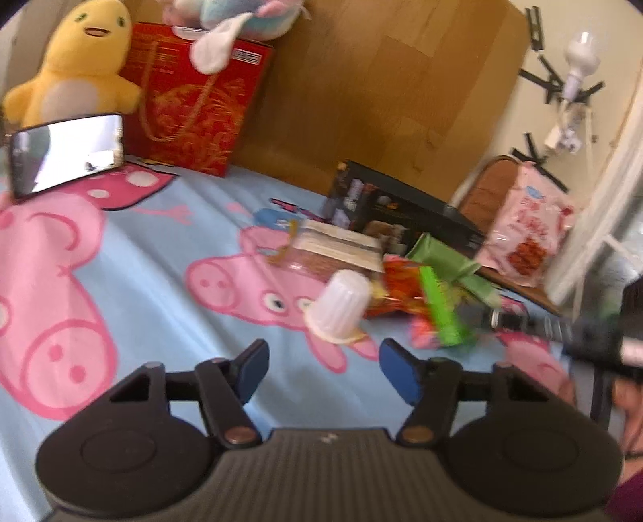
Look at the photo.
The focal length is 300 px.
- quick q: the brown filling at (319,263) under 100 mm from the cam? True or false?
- false
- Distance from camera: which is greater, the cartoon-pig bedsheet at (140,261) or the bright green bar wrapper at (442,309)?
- the bright green bar wrapper
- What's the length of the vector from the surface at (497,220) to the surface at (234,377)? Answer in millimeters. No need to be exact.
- roughly 580 mm
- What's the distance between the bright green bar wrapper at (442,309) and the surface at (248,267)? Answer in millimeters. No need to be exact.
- roughly 168 mm
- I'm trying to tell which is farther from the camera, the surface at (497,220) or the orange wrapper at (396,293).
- the surface at (497,220)
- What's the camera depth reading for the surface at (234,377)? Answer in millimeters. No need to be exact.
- roughly 91 mm
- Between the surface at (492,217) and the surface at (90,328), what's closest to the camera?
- the surface at (90,328)
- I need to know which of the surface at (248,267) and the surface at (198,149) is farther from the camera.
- the surface at (198,149)
